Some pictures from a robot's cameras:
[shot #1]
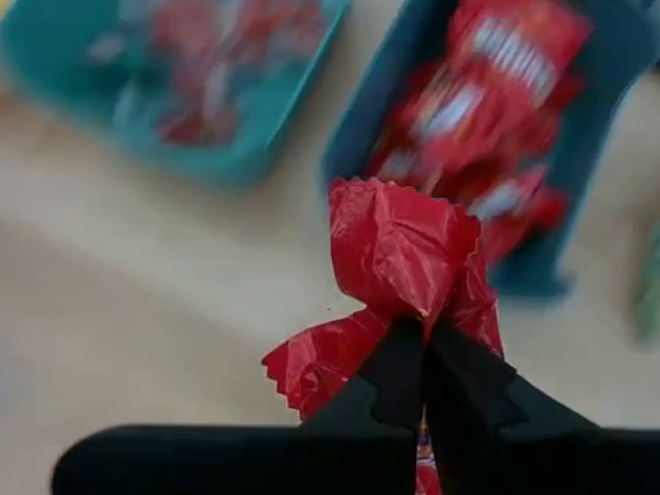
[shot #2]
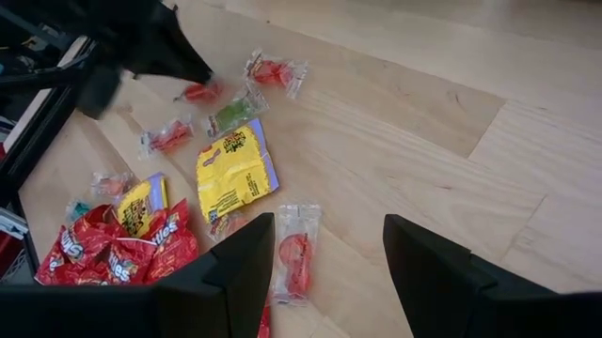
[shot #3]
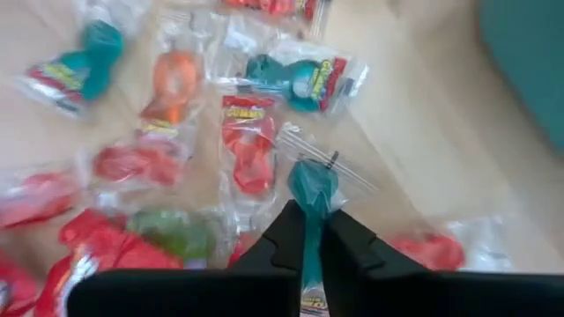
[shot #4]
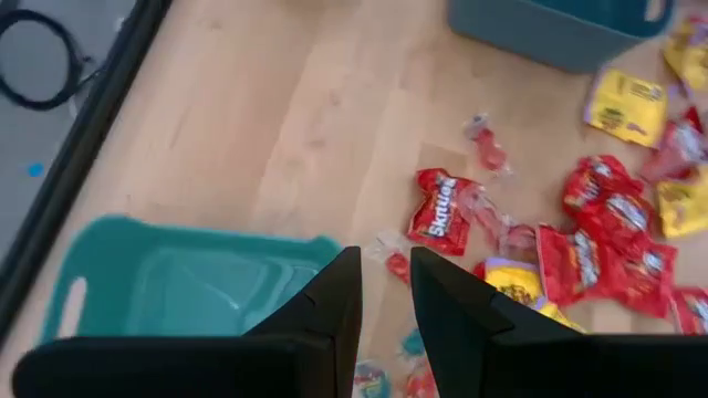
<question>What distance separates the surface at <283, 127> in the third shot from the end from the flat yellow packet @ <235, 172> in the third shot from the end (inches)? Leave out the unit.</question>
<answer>2.4</answer>
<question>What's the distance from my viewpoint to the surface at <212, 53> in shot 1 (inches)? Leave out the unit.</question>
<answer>11.3</answer>
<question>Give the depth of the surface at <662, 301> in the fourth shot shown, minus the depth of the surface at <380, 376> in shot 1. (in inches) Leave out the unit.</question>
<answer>10.3</answer>
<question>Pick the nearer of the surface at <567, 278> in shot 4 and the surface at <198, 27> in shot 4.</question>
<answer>surface at <567, 278> in shot 4</answer>
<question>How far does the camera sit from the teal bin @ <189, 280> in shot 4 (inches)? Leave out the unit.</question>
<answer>12.7</answer>
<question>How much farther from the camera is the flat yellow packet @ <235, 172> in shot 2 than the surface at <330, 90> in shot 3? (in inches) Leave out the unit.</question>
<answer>4.9</answer>
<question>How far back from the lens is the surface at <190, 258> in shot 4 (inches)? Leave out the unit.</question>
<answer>12.8</answer>
